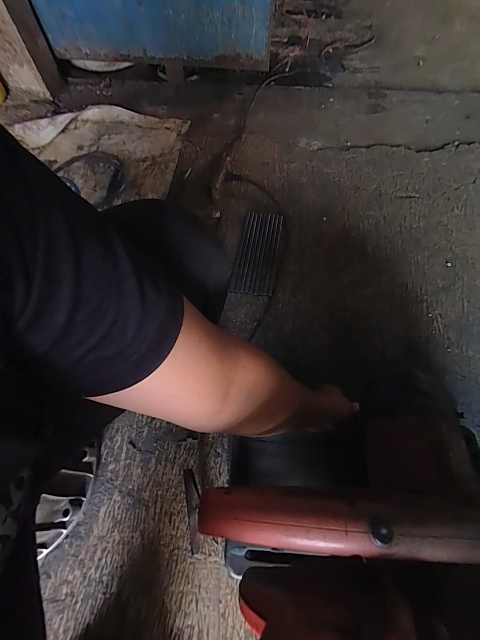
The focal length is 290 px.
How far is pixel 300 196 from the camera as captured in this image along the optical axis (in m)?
0.925

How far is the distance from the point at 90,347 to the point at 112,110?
4.263 feet

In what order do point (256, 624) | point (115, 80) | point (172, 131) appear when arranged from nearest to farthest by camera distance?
point (256, 624) → point (172, 131) → point (115, 80)

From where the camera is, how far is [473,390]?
641 millimetres

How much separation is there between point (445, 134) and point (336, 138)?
356 millimetres

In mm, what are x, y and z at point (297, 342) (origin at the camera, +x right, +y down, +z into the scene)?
(141, 55, 723)

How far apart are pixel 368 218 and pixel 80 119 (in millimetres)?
1093

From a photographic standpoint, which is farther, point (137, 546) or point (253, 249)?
point (253, 249)

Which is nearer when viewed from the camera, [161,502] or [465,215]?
[161,502]

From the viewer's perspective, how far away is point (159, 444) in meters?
0.610

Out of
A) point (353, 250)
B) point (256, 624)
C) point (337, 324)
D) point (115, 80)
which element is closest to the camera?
point (256, 624)

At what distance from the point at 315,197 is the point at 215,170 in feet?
1.043

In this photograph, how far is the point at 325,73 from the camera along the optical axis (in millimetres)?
1242

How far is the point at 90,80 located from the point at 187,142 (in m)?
0.757

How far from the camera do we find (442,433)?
0.311m

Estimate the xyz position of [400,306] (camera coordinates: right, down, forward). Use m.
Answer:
(0.402, -0.033, 0.734)

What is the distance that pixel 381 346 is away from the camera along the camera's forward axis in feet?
2.323

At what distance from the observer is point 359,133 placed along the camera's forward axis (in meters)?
0.974

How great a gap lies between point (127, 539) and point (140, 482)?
0.304ft

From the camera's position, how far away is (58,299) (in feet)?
0.524

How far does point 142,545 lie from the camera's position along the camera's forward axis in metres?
0.534

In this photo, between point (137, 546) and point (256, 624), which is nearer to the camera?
point (256, 624)

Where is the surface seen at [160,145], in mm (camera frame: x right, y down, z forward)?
(-279, -612, 1030)
